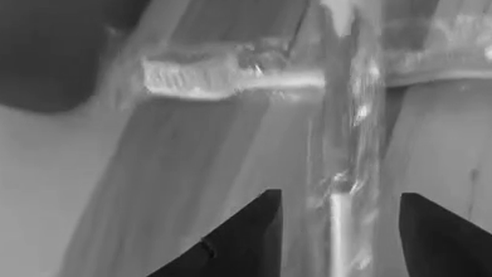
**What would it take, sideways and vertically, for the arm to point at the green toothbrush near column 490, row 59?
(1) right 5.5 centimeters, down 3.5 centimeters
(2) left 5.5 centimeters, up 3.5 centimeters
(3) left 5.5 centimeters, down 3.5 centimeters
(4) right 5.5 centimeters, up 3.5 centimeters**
4

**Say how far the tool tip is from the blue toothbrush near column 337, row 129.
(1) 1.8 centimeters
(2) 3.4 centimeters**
2

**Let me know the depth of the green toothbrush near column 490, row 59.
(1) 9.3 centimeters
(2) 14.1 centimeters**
2

